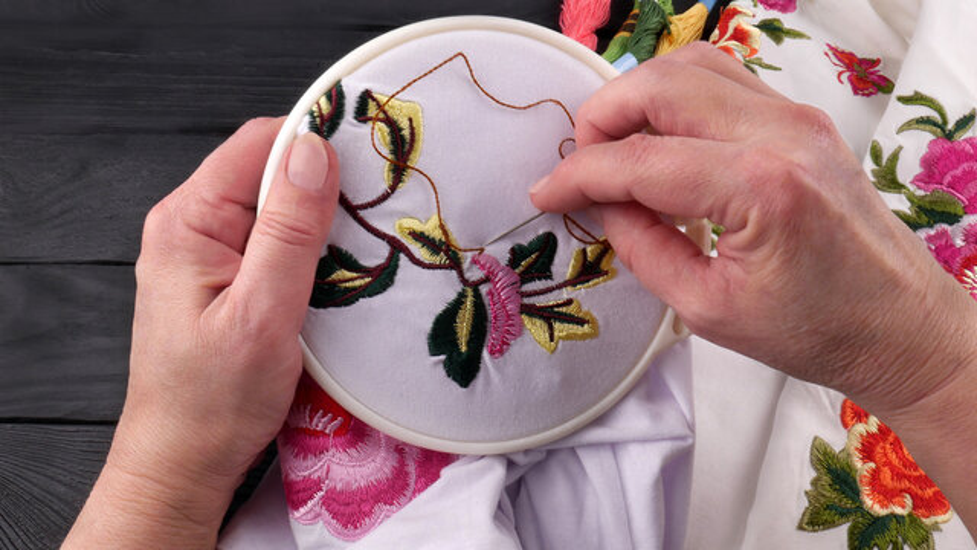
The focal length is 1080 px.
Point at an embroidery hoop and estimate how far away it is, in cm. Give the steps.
Pixel: (316, 367)
Edges: (405, 28), (518, 449)
Span in pixels = √((518 - 405)² + (449 - 28)²) = 436 px
Real span ≈ 16.5 cm
Depth = focal length · real span / span in pixels = 1080 · 16.5 / 436 = 40.9 cm
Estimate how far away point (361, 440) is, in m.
0.420
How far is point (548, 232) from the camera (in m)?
0.413
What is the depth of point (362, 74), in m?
0.403
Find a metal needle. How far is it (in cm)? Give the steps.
Pixel: (515, 228)
Edges: (483, 246), (545, 213)
Span in pixels = √((545 - 483)² + (246 - 213)²) = 70 px
Real span ≈ 2.7 cm
Depth = focal length · real span / span in pixels = 1080 · 2.7 / 70 = 41.7 cm
